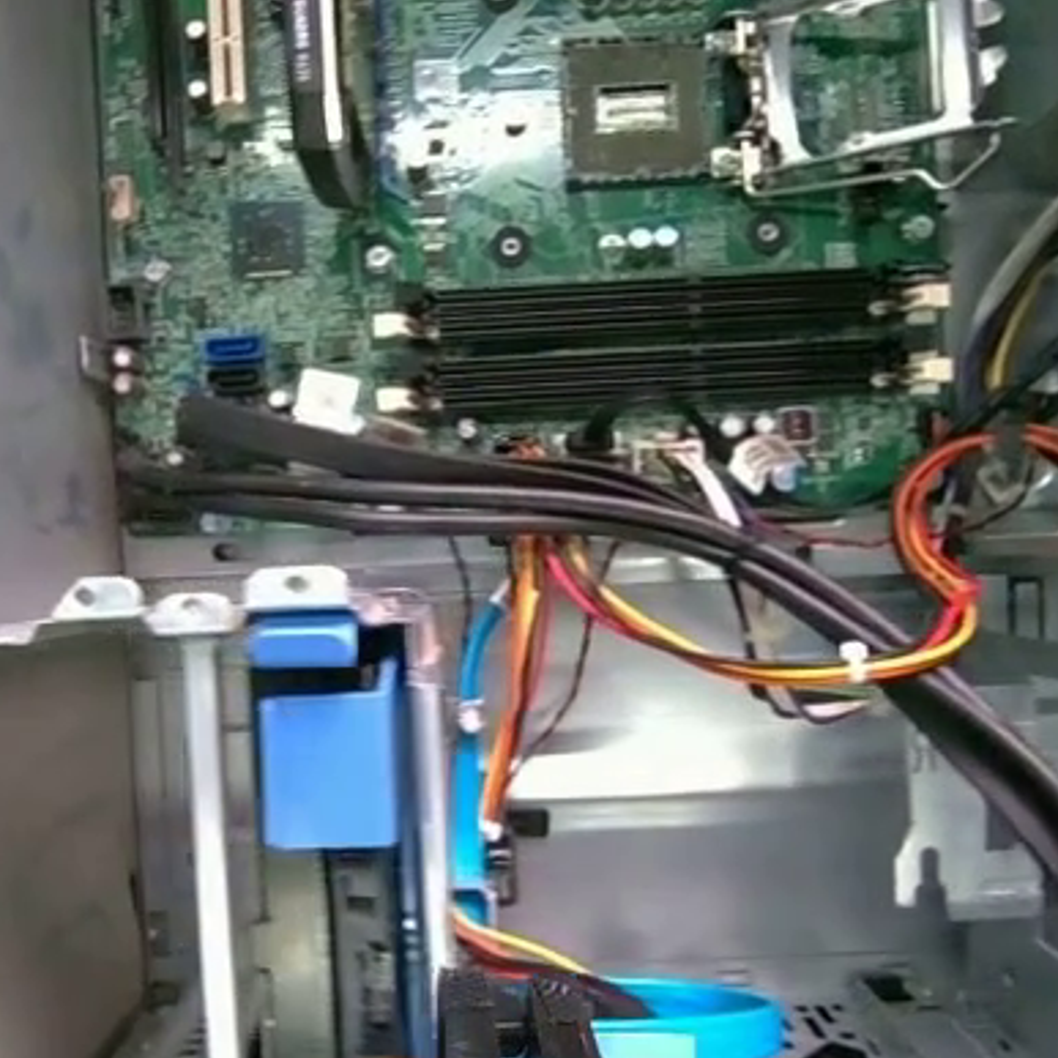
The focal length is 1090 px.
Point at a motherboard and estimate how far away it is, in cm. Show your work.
Pixel: (430, 203)
Endpoints: (107, 214), (939, 214)
Apparent size = 939 - 107 = 832 px
Actual size ≈ 24.3 cm
Distance = focal length · actual size / apparent size = 1090 · 24.3 / 832 = 31.8 cm
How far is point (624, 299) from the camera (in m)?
0.314
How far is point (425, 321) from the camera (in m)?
0.310
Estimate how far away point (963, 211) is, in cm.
32.3
